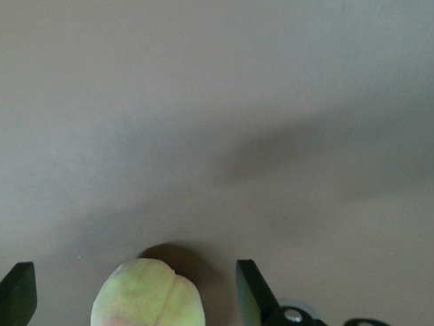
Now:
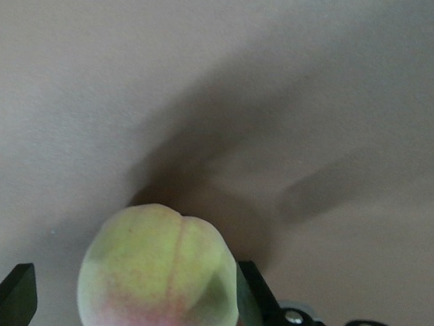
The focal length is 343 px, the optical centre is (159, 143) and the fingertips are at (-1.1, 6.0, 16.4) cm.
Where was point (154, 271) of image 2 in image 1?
[149, 309]
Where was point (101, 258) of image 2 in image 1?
[116, 290]
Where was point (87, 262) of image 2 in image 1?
[105, 290]
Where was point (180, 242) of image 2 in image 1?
[170, 294]
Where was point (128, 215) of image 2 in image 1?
[140, 264]
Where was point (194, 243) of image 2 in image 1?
[179, 297]
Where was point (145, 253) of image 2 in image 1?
[146, 295]
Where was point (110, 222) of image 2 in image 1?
[127, 266]
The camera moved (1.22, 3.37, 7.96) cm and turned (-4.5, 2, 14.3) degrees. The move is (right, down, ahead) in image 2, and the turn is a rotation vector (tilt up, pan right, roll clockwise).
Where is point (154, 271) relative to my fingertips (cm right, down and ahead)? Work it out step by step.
Match in image 1: (149, 309)
Lens distortion: small
With the camera's turn undone = (149, 309) rotated by (4.5, -2, -14.3) degrees = (174, 276)
Disparity in x = 174 - 154 = 20 px
Pixels from centre = 174 - 159 = 15 px
Depth = (focal length * move right - pixels from centre * move ahead) / disparity = (343 * 1.22 - 15 * 7.96) / 20 = (418.46 - 119.4) / 20 = 299.06 / 20 = 15.0 cm
Right of the camera = (x - centre x) * depth / focal length = (154 - 159) * 15.0 / 343 = -0.2 cm
Down from the camera = (y - centre y) * depth / focal length = (271 - 143) * 15.0 / 343 = 5.6 cm
From the fingertips = (right, down, depth) - fingertips = (-0.2, 5.6, 15.0) - (-1.1, 6.0, 16.4) = (0.9, -0.4, -1.4) cm
Between the fingers? yes
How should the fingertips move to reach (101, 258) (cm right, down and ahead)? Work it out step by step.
Match in image 1: (116, 290)
Lens distortion: small
With the camera's turn undone = (116, 290) rotated by (4.5, -2, -14.3) degrees = (139, 267)
Disparity in x = 139 - 101 = 38 px
Pixels from centre = 139 - 159 = -20 px
Depth = (focal length * move right - pixels from centre * move ahead) / disparity = (343 * 1.22 - (-20) * 7.96) / 38 = (418.46 - (-159.2)) / 38 = 577.66 / 38 = 15.2 cm
Right of the camera = (x - centre x) * depth / focal length = (101 - 159) * 15.2 / 343 = -2.6 cm
Down from the camera = (y - centre y) * depth / focal length = (258 - 143) * 15.2 / 343 = 5.1 cm
From the fingertips = (right, down, depth) - fingertips = (-2.6, 5.1, 15.2) - (-1.1, 6.0, 16.4) = (-1.5, -0.9, -1.2) cm
Between the fingers? maybe
